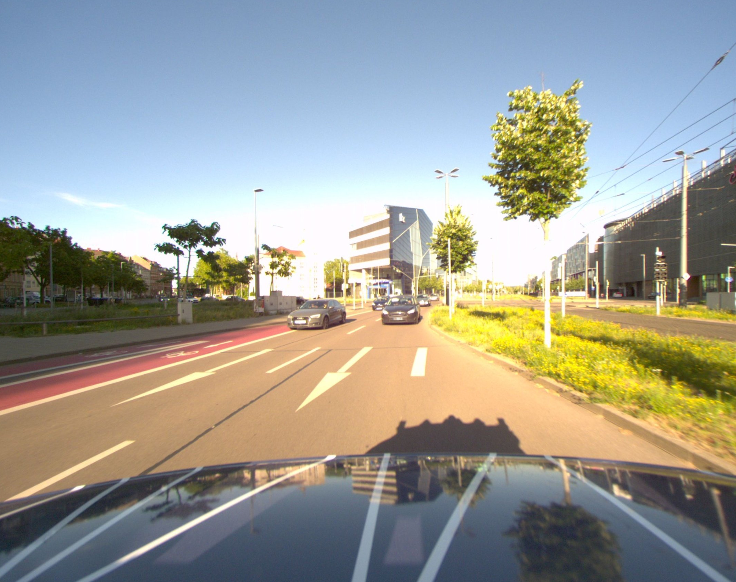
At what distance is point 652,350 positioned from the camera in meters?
7.69

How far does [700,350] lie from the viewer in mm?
7608

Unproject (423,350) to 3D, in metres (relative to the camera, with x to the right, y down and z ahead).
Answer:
(1.64, 1.71, 8.92)

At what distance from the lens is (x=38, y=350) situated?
34.8 ft

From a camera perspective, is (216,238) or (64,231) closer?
(216,238)

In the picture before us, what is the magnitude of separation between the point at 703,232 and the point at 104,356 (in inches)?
3196

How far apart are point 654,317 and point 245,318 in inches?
1021

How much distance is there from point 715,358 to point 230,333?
16725 mm

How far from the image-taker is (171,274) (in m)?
52.3

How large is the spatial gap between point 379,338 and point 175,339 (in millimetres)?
8191

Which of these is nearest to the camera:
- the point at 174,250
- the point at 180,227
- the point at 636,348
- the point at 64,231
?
the point at 636,348

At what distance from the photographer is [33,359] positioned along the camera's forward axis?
936 centimetres

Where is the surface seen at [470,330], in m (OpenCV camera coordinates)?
(3.65, 1.38, 10.80)

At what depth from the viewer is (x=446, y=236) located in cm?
1763

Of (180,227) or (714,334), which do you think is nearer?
(714,334)

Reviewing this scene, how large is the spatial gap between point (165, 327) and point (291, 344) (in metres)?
8.91

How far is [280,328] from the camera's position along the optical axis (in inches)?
669

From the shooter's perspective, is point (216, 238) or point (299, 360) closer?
point (299, 360)

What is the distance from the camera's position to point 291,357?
29.0 feet

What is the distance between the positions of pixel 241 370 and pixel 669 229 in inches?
3746

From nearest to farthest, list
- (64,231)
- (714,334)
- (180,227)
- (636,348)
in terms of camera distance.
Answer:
1. (636,348)
2. (714,334)
3. (180,227)
4. (64,231)

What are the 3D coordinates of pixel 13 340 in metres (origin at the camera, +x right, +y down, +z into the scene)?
(-12.93, 1.83, 12.33)

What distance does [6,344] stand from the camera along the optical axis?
11.5 meters
